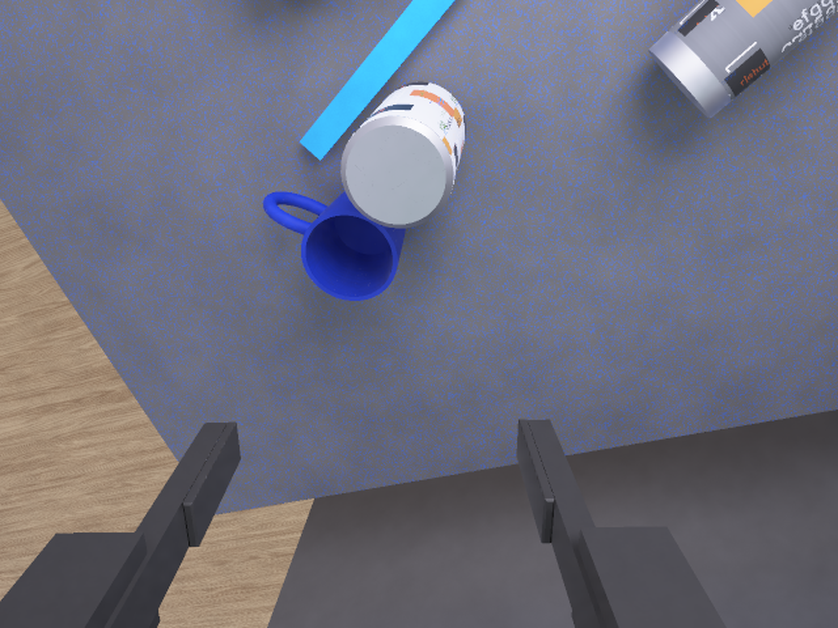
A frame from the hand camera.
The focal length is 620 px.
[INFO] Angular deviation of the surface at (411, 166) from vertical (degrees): 90
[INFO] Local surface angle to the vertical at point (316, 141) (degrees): 90
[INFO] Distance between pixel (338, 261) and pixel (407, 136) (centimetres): 16.8
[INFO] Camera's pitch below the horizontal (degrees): 60
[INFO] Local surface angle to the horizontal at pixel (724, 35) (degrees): 23
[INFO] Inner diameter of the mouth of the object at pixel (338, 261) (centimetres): 6.4
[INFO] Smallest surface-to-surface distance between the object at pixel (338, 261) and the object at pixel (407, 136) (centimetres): 2.0
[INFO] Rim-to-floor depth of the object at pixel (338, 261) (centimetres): 6.8
